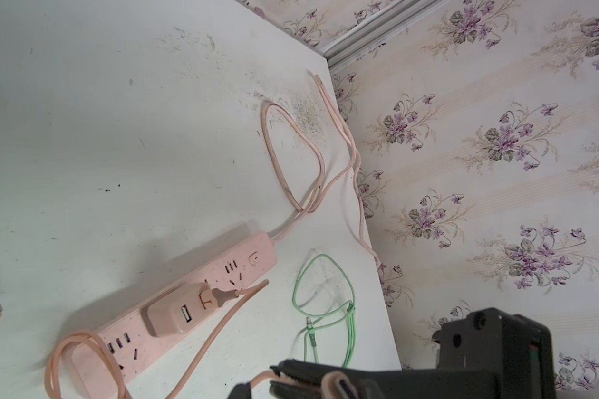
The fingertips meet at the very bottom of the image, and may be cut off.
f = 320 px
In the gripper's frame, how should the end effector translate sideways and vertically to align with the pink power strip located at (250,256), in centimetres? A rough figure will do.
Left 6 cm; down 12 cm
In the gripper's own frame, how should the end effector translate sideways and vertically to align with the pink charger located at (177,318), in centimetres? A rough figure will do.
Left 10 cm; down 9 cm
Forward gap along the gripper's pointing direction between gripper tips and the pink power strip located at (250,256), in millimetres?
250 mm
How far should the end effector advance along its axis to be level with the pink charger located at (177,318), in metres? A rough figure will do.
0.12 m
